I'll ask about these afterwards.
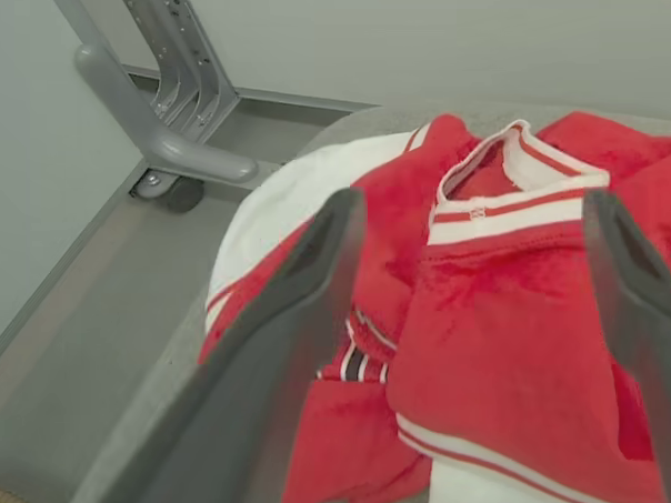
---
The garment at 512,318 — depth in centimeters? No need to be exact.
18 centimetres
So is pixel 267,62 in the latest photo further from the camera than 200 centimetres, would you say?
No
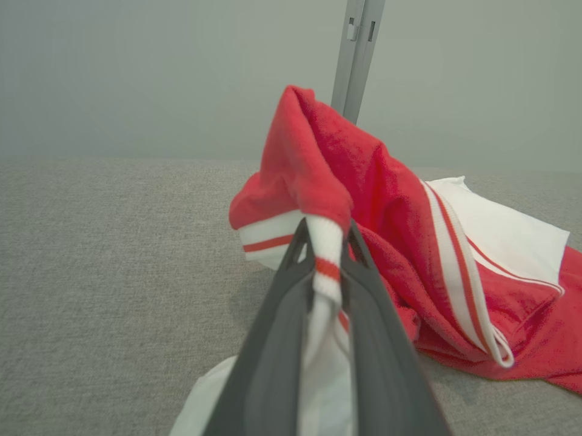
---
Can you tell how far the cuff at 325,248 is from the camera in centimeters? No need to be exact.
8 centimetres
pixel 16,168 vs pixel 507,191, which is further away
Pixel 507,191
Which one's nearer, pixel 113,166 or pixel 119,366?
Pixel 119,366
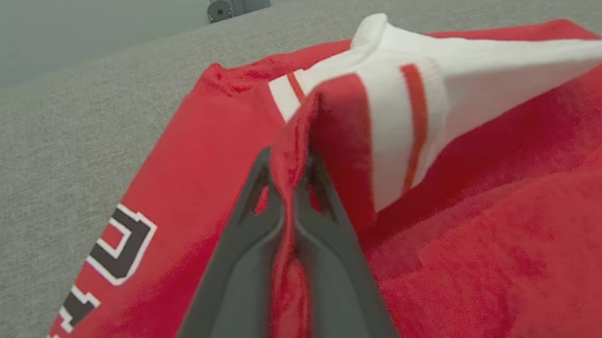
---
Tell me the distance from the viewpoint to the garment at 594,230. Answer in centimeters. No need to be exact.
13 centimetres
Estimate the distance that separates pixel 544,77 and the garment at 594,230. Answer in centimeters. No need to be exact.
5 centimetres
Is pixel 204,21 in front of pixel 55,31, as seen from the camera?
No
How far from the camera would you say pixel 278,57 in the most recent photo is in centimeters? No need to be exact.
23 centimetres
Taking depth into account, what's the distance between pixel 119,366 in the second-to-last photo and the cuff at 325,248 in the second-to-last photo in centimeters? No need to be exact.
13 centimetres
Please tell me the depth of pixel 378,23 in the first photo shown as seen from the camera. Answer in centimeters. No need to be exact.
61 centimetres
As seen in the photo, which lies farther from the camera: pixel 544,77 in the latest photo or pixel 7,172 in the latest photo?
Pixel 7,172 in the latest photo
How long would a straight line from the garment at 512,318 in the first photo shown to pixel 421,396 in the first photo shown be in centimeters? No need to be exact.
4 centimetres
